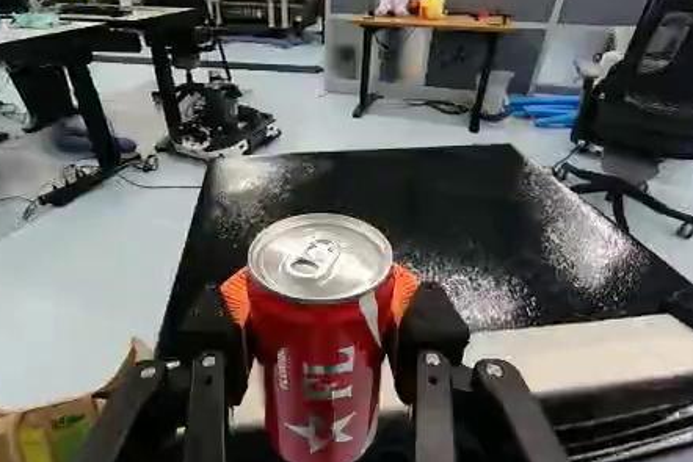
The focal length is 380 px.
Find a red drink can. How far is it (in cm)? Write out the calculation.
Position in the image: (319, 350)
Edge pixels: (257, 342), (381, 342)
Size in pixels = 381 - 257 = 124 px
Actual size ≈ 4.7 cm
Depth = focal length · actual size / size in pixels = 380 · 4.7 / 124 = 14.4 cm
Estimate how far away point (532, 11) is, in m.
2.741
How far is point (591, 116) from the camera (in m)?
1.751
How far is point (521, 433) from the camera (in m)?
0.101
